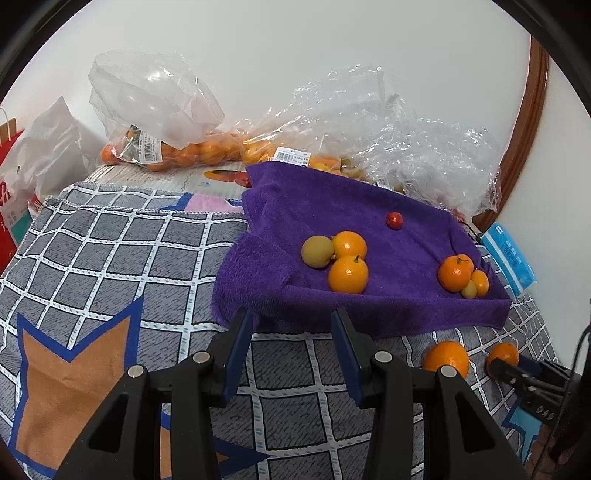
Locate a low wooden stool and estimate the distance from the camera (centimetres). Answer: not in the image
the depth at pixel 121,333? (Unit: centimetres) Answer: around 11 centimeters
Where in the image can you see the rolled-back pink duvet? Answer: can't see any rolled-back pink duvet
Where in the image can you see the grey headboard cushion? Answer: grey headboard cushion not visible
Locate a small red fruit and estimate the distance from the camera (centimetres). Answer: 394,220, 28 centimeters
